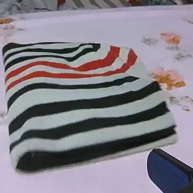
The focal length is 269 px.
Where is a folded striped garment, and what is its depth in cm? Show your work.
Position in the image: (79, 104)
Edge pixels: (6, 109), (167, 97)
Apparent span = √((167 - 6)² + (109 - 97)²) = 161 px
Actual span ≈ 22.0 cm
Depth = focal length × actual span / apparent span = 269 × 22.0 / 161 = 36.8 cm
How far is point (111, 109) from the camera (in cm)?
34.4
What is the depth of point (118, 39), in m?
0.60
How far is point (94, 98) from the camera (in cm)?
35.8
